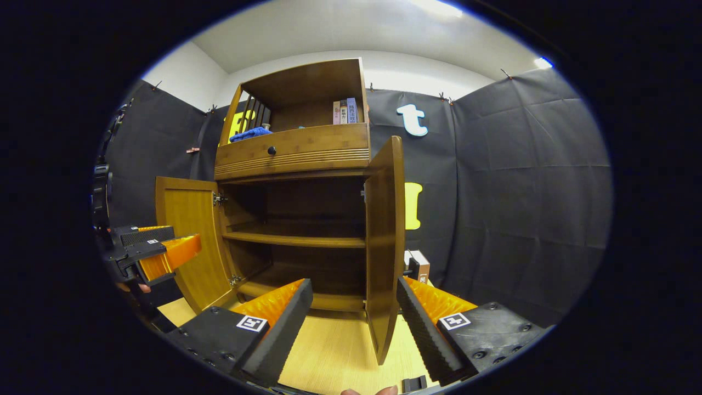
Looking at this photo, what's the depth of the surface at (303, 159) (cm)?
about 46.3cm
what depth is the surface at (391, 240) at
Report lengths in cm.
about 20.1cm
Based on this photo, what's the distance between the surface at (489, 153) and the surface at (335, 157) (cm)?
about 89.9cm
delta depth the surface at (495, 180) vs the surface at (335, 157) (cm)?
about 26.3cm
